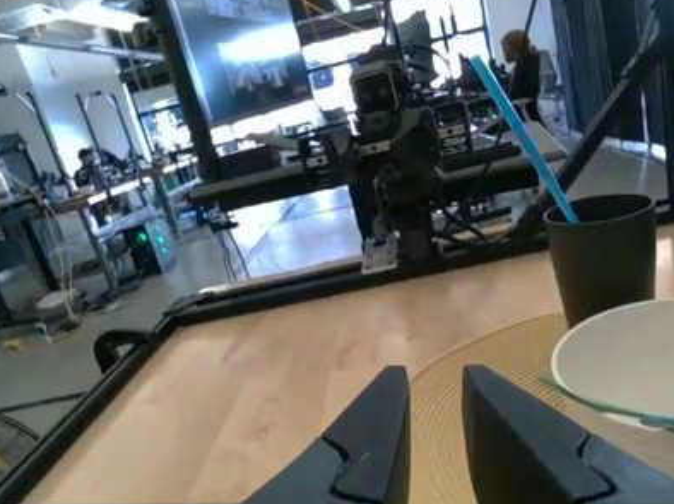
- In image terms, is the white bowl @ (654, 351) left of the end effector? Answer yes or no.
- no
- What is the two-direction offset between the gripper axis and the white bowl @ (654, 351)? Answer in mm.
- The sideways and vertical offset from the gripper's axis to the white bowl @ (654, 351) is 174 mm to the right and 111 mm down.
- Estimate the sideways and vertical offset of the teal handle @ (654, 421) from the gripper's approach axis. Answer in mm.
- You'd move 122 mm to the right and 96 mm down.
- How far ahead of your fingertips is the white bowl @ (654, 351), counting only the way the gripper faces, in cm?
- Approximately 23.8 cm.
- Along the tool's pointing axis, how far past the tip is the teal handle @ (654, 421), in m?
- 0.132 m along the approach axis.
